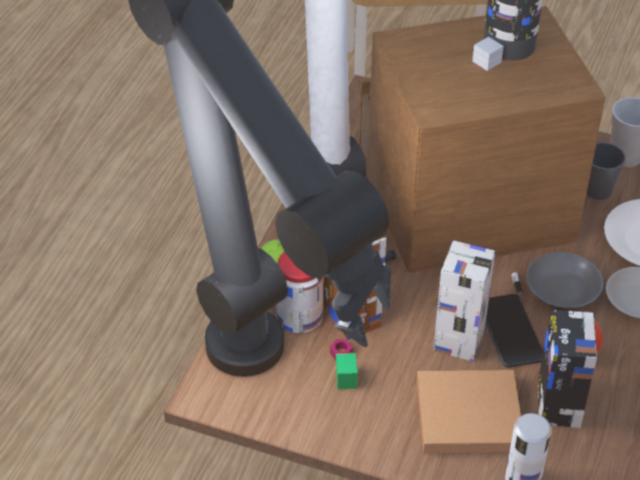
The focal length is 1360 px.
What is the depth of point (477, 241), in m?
2.341
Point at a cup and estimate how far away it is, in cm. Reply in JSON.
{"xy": [605, 170], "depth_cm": 242.2}
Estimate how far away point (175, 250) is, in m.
3.430
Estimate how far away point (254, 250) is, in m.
2.065
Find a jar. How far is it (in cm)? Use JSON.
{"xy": [300, 299], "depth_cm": 218.8}
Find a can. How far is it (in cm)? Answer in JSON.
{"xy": [528, 448], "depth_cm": 194.8}
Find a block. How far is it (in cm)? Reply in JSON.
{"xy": [346, 371], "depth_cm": 214.1}
